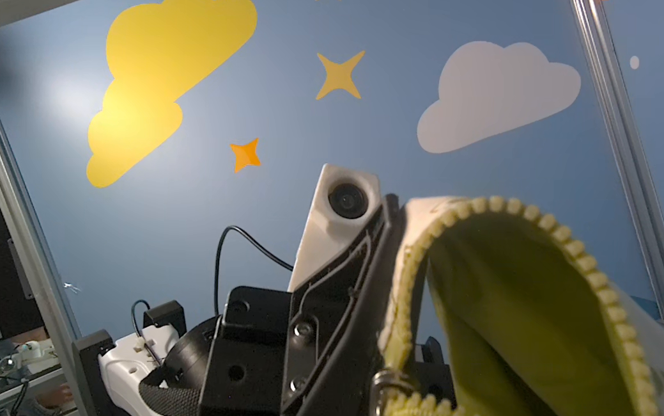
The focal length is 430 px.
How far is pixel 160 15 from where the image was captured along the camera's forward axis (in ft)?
2.613

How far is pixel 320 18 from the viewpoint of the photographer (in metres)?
0.791

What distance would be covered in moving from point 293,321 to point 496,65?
2.467ft

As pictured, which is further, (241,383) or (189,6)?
(189,6)

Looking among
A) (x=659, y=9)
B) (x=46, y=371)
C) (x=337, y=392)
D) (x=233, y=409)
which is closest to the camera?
(x=337, y=392)

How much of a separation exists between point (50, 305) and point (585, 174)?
3.188 feet

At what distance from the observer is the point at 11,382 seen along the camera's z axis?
33.82 inches

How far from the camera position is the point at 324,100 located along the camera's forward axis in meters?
0.786

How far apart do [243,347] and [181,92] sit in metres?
0.711

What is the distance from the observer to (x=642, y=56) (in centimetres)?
67.8

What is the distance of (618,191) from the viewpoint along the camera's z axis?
30.08 inches

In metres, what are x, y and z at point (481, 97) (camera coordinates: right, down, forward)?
(0.276, -0.186, 0.779)

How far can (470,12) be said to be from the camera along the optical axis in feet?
2.570

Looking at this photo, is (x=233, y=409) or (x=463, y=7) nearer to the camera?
(x=233, y=409)

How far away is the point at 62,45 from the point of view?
797 mm

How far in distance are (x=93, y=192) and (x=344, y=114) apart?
45.2 cm

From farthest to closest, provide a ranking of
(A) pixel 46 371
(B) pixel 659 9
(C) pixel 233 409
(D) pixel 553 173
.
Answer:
1. (A) pixel 46 371
2. (D) pixel 553 173
3. (B) pixel 659 9
4. (C) pixel 233 409

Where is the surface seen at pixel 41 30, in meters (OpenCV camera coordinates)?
(-0.482, -0.274, 0.798)

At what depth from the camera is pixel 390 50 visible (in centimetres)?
78.6

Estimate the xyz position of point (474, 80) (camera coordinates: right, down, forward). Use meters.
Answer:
(0.262, -0.215, 0.780)

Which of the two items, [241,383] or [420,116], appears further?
[420,116]

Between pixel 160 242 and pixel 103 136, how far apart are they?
192 mm

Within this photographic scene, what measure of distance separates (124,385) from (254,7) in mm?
630
